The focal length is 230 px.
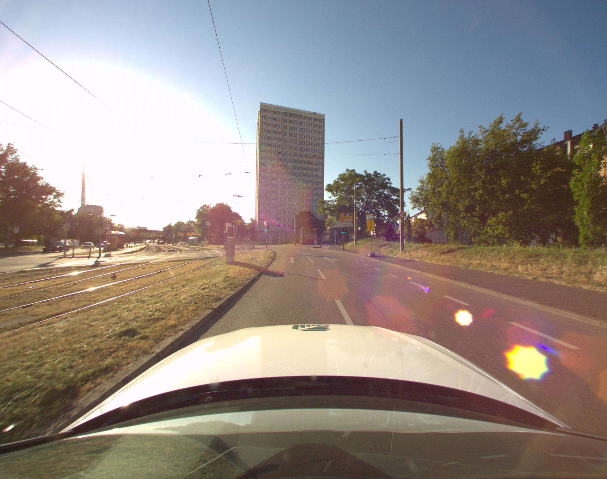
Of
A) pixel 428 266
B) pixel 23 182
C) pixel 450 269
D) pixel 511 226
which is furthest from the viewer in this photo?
pixel 23 182

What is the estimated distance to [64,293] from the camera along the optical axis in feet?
21.3

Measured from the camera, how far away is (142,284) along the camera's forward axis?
796 cm

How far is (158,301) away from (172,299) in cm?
28

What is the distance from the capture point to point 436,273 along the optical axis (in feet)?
30.0

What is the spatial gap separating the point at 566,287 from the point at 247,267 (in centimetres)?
1161

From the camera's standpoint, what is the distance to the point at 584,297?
540cm

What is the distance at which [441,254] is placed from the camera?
1446 centimetres

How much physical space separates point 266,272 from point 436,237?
186 ft

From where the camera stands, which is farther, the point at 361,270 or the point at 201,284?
the point at 361,270

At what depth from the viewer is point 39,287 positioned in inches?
278

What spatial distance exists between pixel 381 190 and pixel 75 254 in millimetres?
52058

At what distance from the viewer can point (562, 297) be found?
5420 mm

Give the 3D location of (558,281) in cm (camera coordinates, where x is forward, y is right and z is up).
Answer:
(712, 785, -135)

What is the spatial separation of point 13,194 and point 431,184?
57710 mm

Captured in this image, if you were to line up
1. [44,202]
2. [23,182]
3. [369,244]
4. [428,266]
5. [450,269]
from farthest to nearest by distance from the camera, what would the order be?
[44,202] > [23,182] > [369,244] > [428,266] > [450,269]

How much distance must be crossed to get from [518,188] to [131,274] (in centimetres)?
2427

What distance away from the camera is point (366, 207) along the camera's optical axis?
53936mm

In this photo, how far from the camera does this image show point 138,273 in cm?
1021

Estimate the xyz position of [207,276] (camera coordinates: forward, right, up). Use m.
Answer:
(9.08, -4.02, -1.50)

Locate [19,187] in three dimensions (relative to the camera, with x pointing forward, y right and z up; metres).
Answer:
(39.42, -50.10, 8.66)

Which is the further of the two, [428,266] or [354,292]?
[428,266]

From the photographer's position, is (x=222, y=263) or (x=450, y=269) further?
(x=222, y=263)
